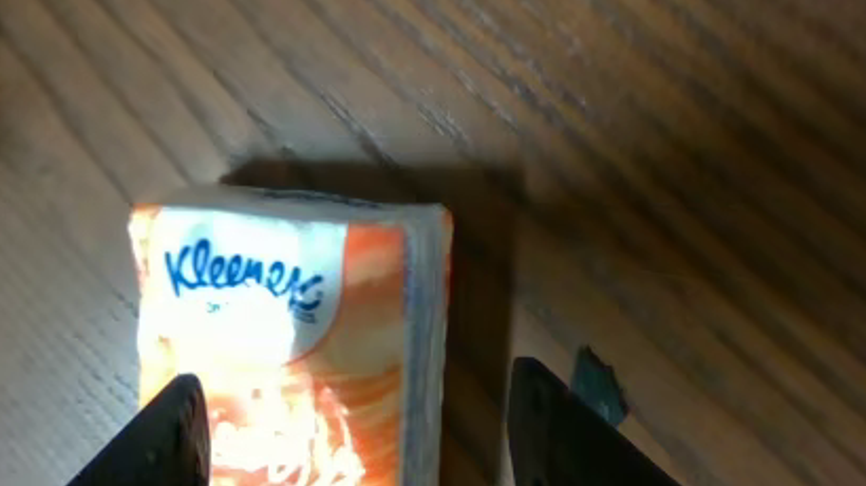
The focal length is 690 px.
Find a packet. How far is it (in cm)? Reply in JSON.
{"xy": [294, 279], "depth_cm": 10.5}
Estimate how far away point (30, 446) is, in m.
0.17
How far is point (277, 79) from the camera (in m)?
0.14
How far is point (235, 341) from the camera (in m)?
0.11
